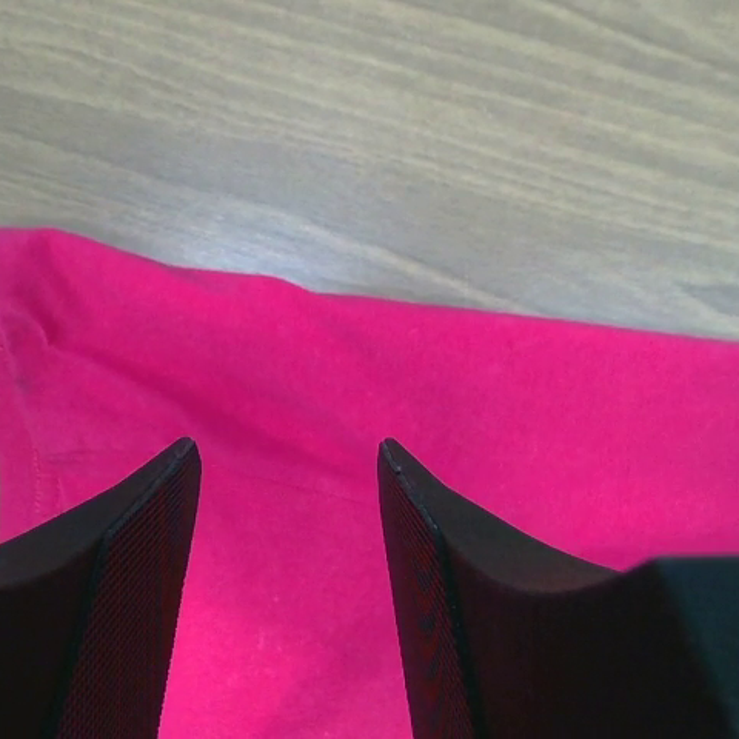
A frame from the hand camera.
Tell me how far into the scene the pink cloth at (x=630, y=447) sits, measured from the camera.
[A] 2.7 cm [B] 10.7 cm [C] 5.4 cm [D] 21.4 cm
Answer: [D]
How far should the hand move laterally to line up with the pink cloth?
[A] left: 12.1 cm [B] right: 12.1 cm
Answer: [B]
